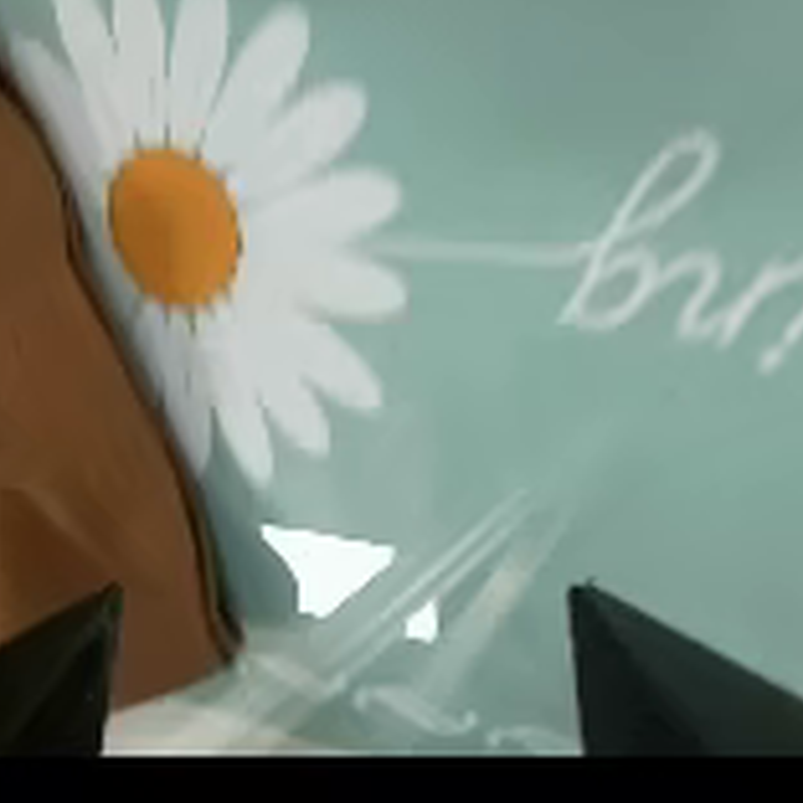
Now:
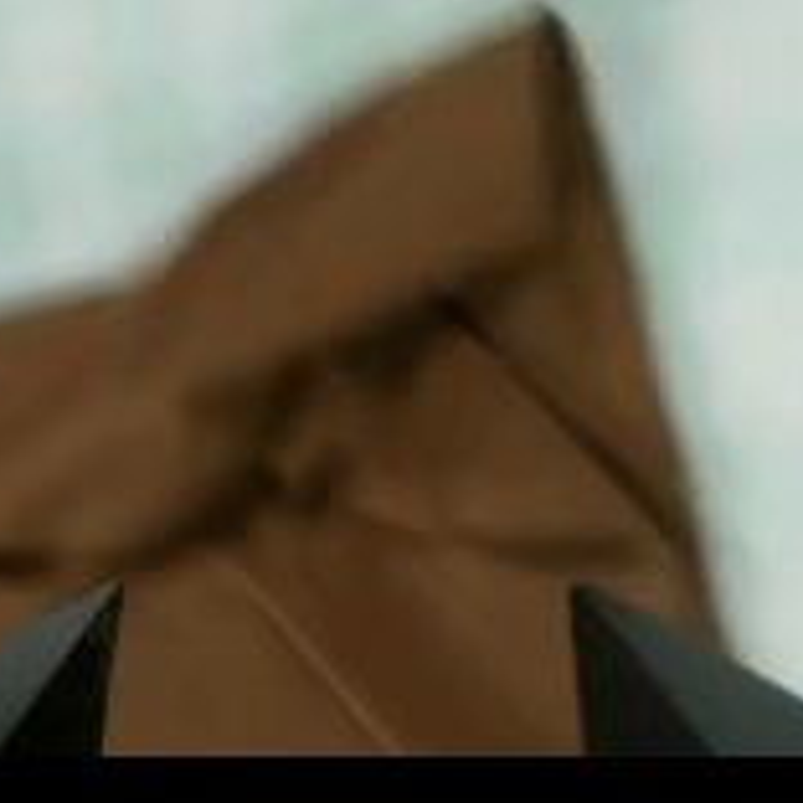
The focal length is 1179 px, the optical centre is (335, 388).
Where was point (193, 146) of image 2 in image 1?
out of view
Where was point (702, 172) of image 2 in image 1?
out of view
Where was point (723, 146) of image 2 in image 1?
out of view
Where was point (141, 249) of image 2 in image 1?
out of view
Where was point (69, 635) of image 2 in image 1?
on the gripper
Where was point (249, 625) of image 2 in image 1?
out of view
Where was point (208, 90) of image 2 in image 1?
out of view
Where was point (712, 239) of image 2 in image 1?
out of view
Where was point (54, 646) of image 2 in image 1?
on the gripper
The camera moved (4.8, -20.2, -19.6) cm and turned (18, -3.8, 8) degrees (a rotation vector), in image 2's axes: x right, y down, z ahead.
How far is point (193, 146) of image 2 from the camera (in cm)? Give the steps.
Same point in image 1: out of view, so can't triangulate
Estimated depth: about 39.2 cm
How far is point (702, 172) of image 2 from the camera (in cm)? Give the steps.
Same point in image 1: out of view, so can't triangulate
Estimated depth: about 30.3 cm
